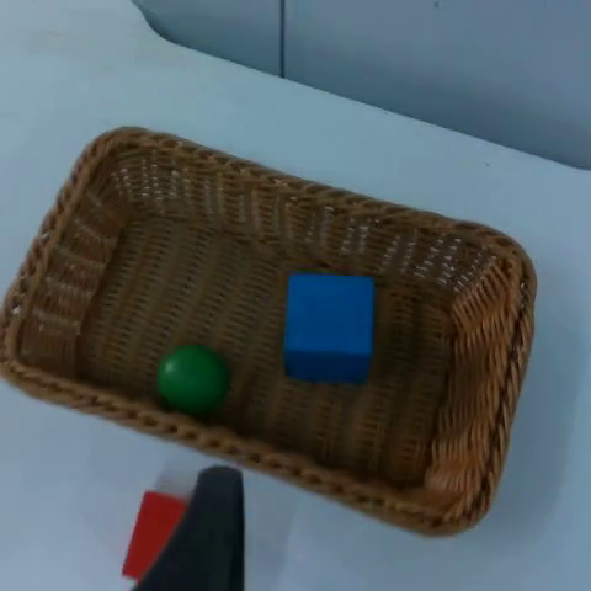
[request] Which direction of camera yaw, right or left, would bring the green ball closer to the middle of the image?
A) left B) right
[reply] A)
[request] Does the green ball appear somewhere other than right of the photo's centre?
A) yes B) no
[reply] A)
